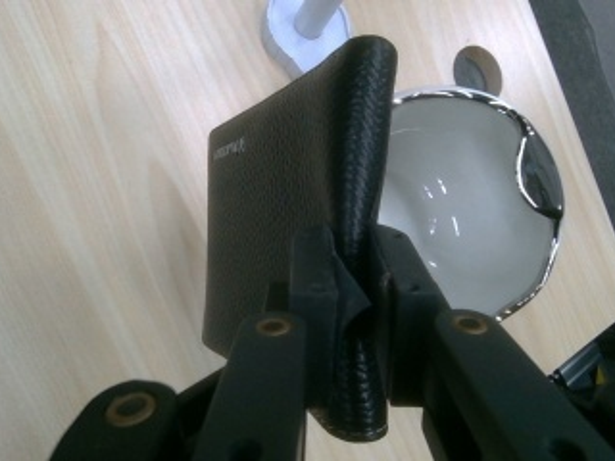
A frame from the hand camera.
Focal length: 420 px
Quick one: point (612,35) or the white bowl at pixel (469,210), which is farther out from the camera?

Point (612,35)

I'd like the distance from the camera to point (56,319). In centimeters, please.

Roughly 22.8 cm

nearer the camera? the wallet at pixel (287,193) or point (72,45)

The wallet at pixel (287,193)

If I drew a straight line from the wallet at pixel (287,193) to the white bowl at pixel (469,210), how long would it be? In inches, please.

Roughly 6.1 in

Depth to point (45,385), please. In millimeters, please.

Roughly 224 mm

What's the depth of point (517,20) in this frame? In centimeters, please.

Roughly 35.4 cm

